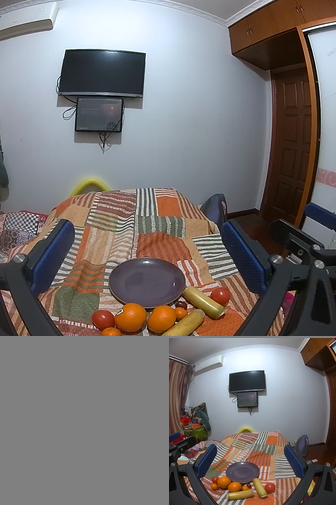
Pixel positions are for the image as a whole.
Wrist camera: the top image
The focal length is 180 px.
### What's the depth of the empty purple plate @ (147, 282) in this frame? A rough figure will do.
Close to 38 cm.

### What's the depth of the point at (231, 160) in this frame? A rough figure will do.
Close to 193 cm.

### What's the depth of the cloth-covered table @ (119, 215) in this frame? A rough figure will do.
Close to 70 cm.

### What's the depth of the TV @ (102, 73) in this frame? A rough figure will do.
Close to 124 cm.

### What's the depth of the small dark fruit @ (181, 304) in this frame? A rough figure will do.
Close to 30 cm.

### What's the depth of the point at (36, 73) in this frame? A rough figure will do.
Close to 107 cm.

